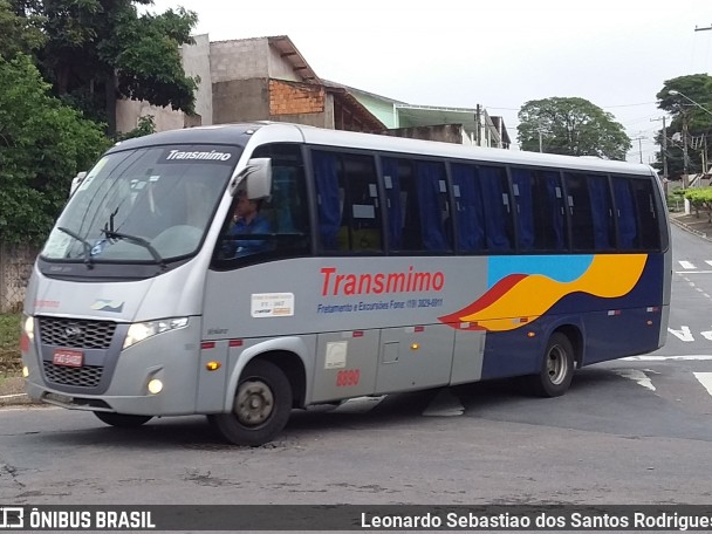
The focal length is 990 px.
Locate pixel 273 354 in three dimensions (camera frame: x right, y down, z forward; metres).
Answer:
(-0.77, 0.81, 9.22)

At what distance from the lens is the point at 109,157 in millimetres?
9726

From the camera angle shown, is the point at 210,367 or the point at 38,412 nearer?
the point at 210,367

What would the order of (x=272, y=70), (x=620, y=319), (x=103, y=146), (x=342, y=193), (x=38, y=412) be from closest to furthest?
(x=342, y=193)
(x=38, y=412)
(x=620, y=319)
(x=103, y=146)
(x=272, y=70)

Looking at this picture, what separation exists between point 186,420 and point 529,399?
4598 millimetres

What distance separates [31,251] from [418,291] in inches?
600

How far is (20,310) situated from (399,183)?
1469 cm

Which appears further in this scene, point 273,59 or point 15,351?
point 273,59

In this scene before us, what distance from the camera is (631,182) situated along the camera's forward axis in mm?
14507

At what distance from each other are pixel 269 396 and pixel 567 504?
313cm

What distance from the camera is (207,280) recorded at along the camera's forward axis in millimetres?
8558

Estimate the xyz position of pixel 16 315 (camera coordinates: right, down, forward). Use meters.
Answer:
(-7.52, 1.08, 21.91)

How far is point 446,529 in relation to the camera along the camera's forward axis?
20.6ft

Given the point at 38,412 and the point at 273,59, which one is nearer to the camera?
the point at 38,412

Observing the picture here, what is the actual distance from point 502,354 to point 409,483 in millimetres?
4615

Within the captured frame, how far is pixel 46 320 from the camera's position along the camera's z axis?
8709 millimetres

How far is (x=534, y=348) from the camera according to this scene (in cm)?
1252

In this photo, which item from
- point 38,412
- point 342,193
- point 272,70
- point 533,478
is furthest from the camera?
point 272,70

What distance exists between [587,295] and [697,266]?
28970 mm

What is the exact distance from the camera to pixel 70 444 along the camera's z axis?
9.06 metres

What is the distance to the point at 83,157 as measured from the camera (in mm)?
24305

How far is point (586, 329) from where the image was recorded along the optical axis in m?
13.4

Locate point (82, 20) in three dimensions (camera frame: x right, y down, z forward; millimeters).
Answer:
(-7482, -6746, 27052)
